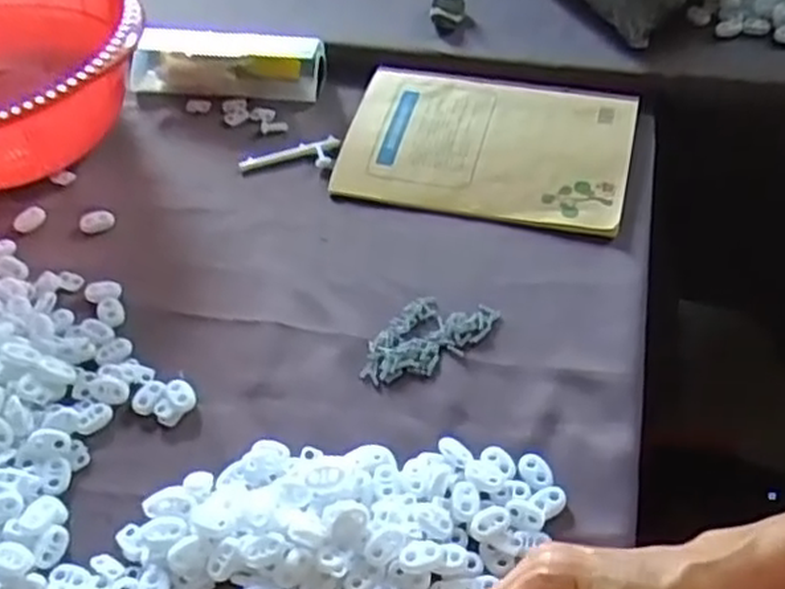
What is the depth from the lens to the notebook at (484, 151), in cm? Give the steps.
Opposite edges: (348, 128), (629, 169)
Physical size parallel to the image plane ≈ 21.0 cm
Size in pixels = √((629 - 348)² + (169 - 128)²) = 284 px
Focal length ≈ 820 px
Depth = focal length · physical size / size in pixels = 820 · 21.0 / 284 = 60.6 cm
